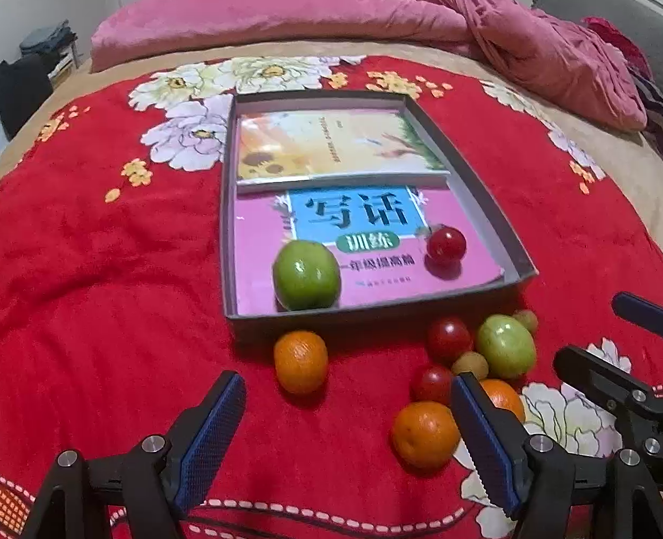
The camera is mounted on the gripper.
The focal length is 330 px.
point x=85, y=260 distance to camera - 23 centimetres
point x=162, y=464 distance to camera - 7 centimetres
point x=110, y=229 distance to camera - 25 centimetres
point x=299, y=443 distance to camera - 17 centimetres
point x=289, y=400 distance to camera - 19 centimetres
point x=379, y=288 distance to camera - 24 centimetres
